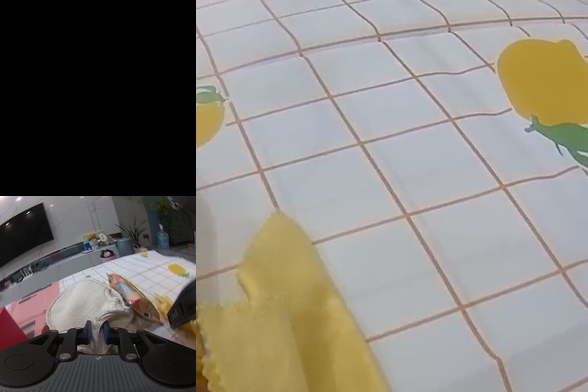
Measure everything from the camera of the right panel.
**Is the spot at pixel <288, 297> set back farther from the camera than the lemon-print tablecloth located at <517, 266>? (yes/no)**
no

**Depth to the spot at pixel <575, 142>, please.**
Approximately 26.8 cm.

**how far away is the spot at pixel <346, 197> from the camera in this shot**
Close to 22.5 cm.

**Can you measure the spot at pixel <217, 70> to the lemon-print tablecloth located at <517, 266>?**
It's about 18.8 cm.

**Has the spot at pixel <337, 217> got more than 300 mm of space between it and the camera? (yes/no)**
no

